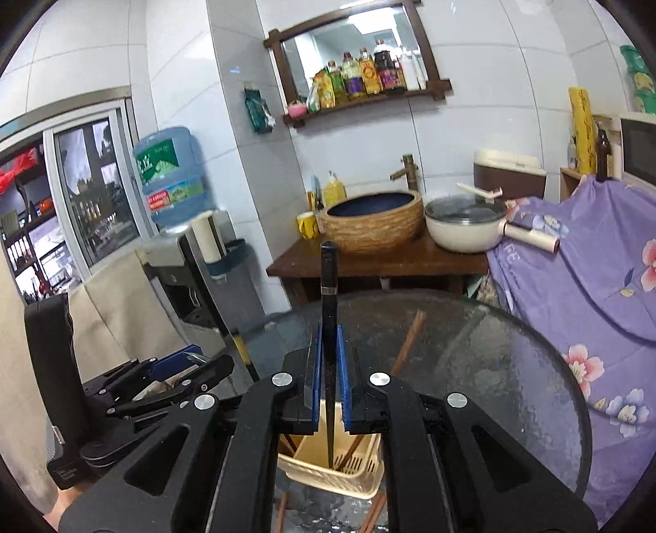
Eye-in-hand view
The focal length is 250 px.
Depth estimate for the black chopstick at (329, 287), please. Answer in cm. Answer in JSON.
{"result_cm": 11.4}

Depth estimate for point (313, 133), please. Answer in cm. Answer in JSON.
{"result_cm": 110.0}

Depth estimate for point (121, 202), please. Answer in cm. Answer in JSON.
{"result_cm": 86.1}

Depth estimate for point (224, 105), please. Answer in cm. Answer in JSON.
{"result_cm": 75.6}

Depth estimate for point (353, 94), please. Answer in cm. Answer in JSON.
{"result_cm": 86.3}

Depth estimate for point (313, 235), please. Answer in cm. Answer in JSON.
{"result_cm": 117.0}

